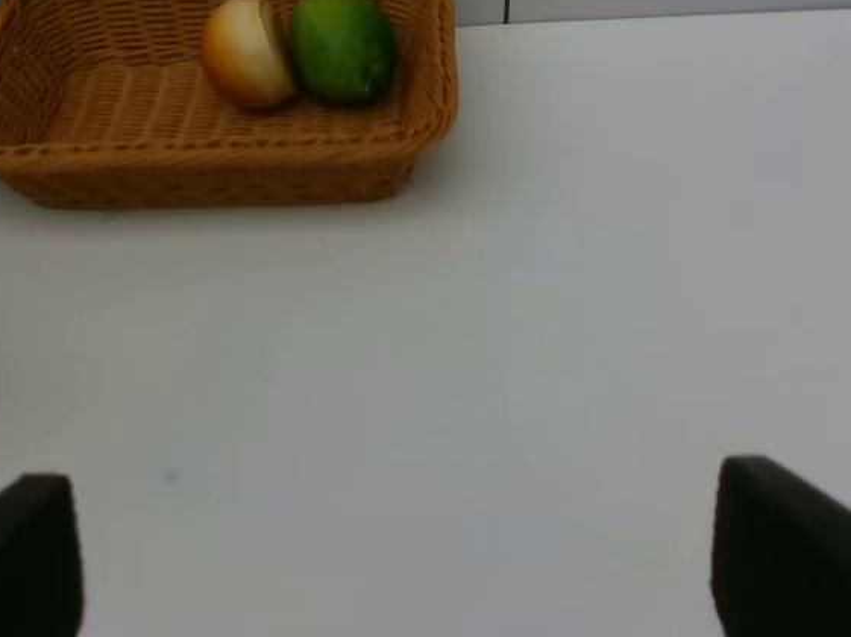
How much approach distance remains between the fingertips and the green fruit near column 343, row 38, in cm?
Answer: 43.6 centimeters
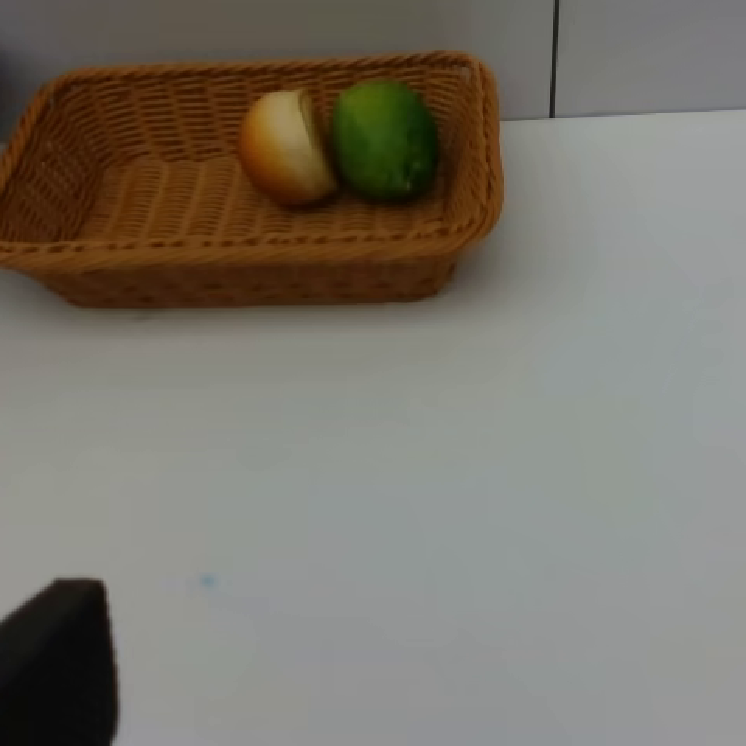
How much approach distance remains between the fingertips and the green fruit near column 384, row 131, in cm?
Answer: 43.6 centimeters
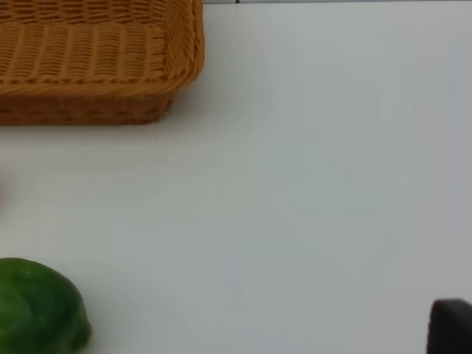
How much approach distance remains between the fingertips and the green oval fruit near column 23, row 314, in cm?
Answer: 20.0 centimeters
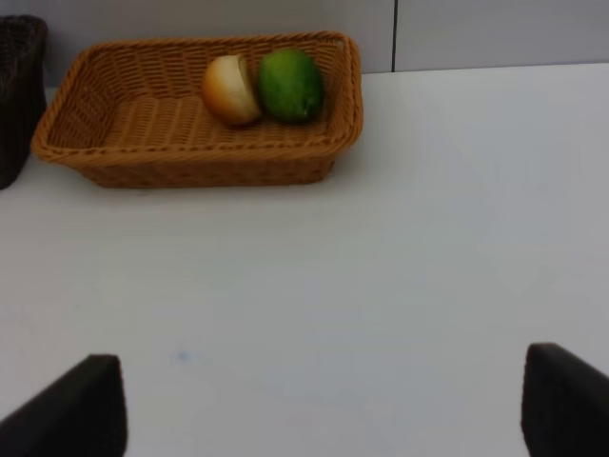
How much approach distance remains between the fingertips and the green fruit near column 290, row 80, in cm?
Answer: 43.6 centimeters
